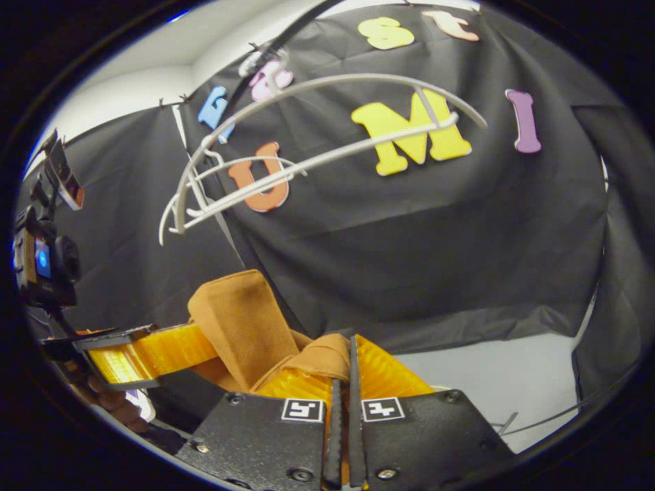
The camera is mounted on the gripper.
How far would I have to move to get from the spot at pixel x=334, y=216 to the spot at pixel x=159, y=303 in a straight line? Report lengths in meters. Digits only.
1.003
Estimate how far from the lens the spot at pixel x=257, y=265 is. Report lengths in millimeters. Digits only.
1129
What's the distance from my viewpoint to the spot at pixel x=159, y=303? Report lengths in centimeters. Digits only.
86.5
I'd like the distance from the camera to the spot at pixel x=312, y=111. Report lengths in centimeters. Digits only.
69.9
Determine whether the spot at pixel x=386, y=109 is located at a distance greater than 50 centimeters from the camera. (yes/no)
Yes
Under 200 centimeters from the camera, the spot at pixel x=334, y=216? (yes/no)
Yes
